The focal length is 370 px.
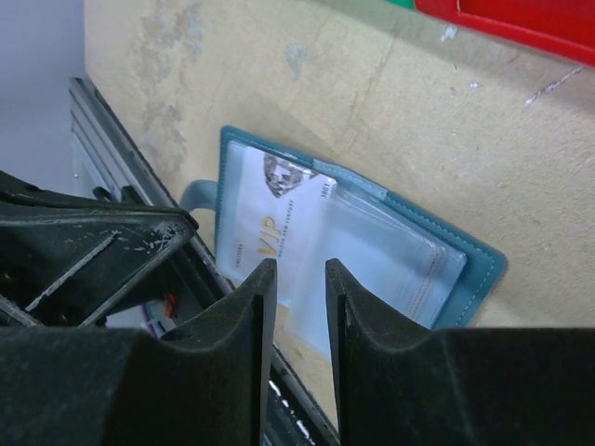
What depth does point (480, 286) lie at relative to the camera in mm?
146

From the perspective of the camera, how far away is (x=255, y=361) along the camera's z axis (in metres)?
0.086

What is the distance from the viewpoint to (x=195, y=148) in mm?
292

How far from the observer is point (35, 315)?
16.1 cm

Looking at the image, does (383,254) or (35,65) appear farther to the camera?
(35,65)

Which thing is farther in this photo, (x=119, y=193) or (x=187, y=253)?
(x=119, y=193)

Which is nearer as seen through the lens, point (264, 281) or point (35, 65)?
point (264, 281)

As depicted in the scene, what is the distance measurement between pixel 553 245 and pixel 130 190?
390mm

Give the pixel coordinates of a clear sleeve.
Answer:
(270, 218)

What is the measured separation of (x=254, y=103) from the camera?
0.227m

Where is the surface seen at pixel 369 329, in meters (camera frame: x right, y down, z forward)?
(0.014, 0.021, 0.077)

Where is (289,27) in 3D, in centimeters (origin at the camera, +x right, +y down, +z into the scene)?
(-0.7, -10.6, 19.1)

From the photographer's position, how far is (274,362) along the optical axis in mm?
277

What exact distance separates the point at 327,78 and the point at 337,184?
0.175ft

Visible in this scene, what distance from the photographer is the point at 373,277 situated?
17.6 cm

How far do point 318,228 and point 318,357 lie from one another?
9.7 cm

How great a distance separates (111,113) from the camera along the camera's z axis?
0.427m
